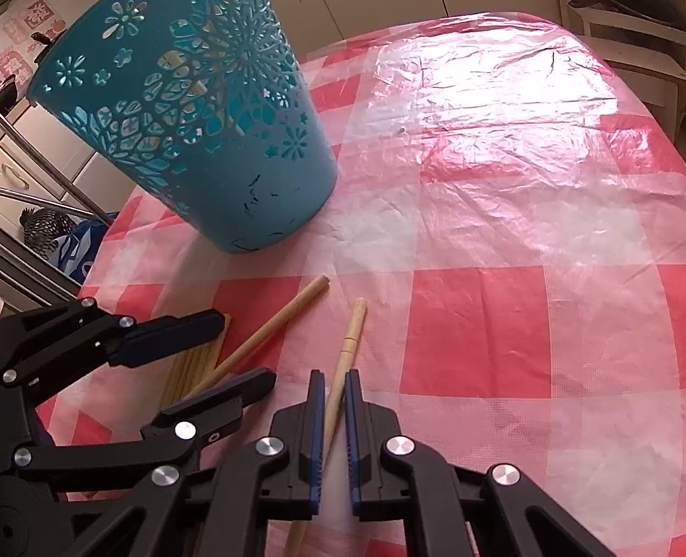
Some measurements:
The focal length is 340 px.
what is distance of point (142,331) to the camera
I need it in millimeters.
126 millimeters
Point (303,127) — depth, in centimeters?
16.1 centimeters
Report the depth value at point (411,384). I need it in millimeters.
118 millimeters
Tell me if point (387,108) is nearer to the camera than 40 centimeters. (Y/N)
Y
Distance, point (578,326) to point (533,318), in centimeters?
1.9 centimeters
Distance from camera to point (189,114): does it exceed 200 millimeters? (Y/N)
N
